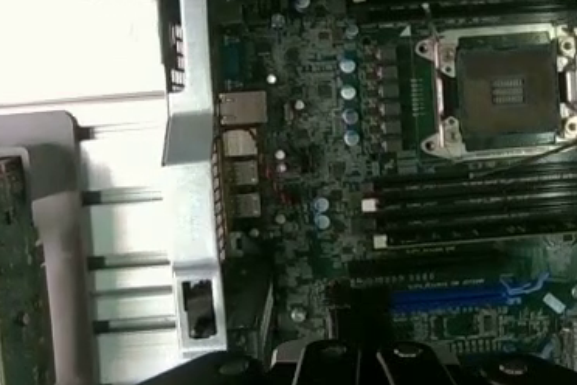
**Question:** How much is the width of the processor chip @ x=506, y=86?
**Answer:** 5.7 centimeters

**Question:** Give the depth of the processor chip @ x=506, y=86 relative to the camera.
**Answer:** 35.0 centimeters

